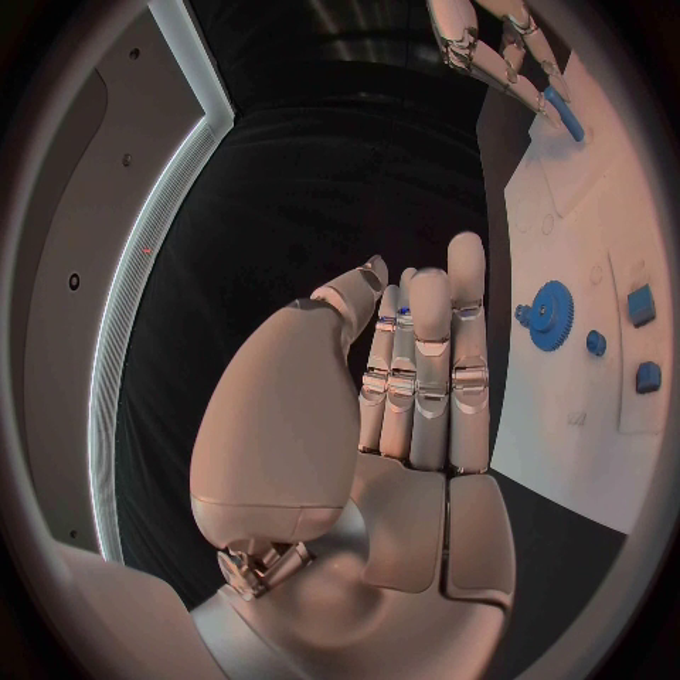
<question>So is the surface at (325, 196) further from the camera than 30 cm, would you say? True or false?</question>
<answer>true</answer>
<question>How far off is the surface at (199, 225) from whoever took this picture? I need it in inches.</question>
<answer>30.3 in</answer>
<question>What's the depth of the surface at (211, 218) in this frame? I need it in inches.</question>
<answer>30.0 in</answer>
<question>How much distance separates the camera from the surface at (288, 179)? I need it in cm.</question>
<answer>74.1 cm</answer>
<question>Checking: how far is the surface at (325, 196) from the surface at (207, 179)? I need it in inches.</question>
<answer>33.2 in</answer>
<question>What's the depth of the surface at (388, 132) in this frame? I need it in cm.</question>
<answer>72.4 cm</answer>
